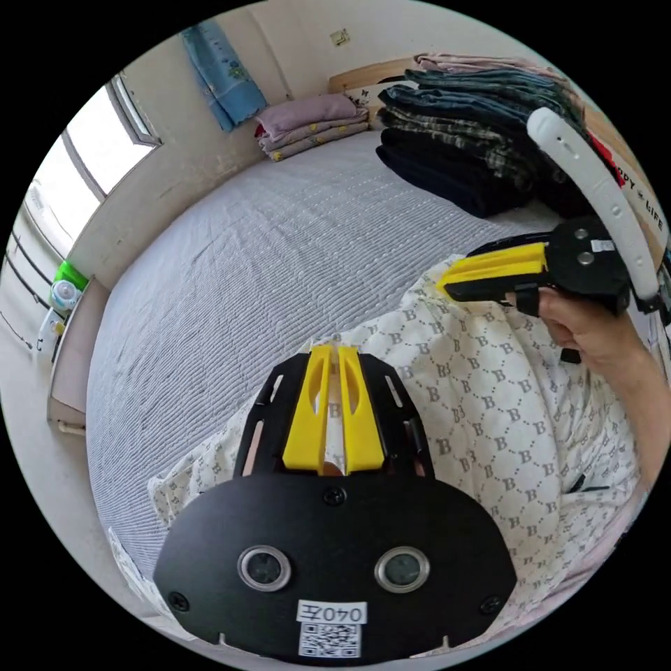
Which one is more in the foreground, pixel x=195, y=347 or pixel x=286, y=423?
pixel x=286, y=423

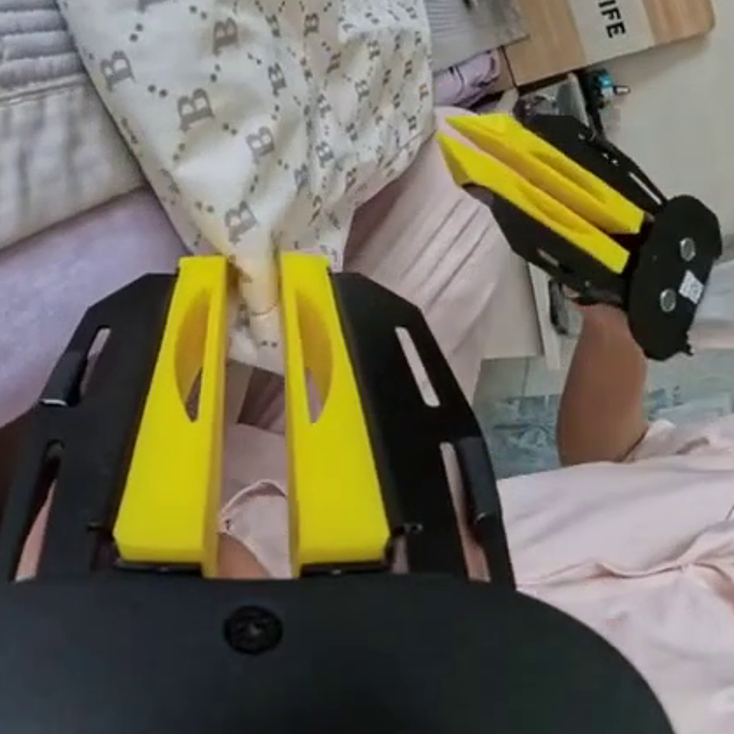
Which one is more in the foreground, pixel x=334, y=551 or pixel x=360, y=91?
pixel x=334, y=551

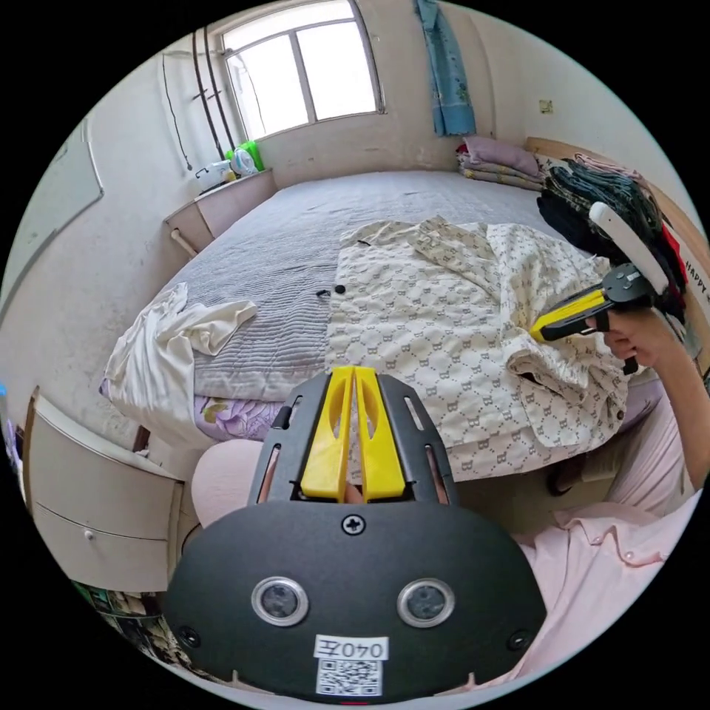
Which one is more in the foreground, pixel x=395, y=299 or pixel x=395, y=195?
pixel x=395, y=299

